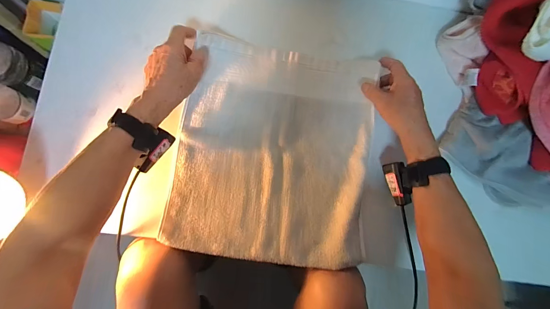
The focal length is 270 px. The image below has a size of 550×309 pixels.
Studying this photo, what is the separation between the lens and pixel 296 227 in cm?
44.1

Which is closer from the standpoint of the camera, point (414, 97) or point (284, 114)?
point (414, 97)

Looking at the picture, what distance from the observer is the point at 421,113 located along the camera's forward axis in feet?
1.32

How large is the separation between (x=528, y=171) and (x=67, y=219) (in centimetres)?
65.2

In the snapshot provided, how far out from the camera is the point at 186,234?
0.42 m

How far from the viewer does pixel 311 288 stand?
0.44 metres

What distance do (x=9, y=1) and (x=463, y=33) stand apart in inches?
37.98

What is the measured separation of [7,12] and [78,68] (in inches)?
12.80

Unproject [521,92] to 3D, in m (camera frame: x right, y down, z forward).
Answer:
(0.371, -0.093, 0.399)

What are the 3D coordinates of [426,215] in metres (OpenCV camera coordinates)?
(0.202, 0.081, 0.357)

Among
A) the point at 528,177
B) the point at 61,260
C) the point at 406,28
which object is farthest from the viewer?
the point at 406,28

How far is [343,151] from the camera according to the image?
461 millimetres

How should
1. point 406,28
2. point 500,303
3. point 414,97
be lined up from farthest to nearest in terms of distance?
point 406,28 > point 414,97 > point 500,303

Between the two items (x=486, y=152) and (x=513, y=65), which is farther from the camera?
(x=486, y=152)

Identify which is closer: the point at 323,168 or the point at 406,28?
the point at 323,168

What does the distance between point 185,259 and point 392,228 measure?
351 mm

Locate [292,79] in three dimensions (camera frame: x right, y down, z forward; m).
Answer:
(0.030, -0.130, 0.466)

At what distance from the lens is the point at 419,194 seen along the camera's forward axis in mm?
374

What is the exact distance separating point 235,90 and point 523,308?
59.59 inches

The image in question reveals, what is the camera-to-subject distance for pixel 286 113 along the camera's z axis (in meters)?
0.46

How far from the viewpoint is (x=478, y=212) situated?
0.50 meters

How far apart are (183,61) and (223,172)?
0.18 meters

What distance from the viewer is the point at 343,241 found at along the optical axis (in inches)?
17.01
